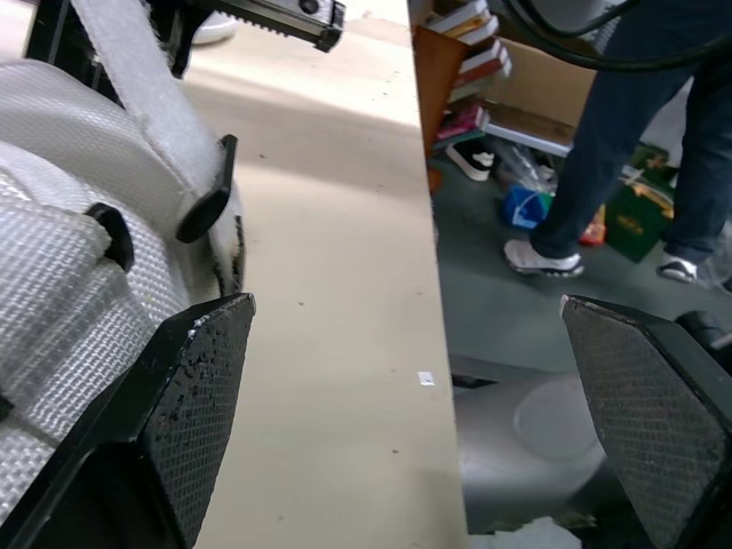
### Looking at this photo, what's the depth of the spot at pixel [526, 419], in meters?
0.293 m

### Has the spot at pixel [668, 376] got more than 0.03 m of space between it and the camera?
yep

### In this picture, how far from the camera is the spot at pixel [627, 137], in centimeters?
99.2 cm

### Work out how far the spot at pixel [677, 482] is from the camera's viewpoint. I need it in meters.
0.063 m

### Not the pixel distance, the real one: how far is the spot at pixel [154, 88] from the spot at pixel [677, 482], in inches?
4.6 in

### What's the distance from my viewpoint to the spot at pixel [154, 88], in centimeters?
9.4 cm

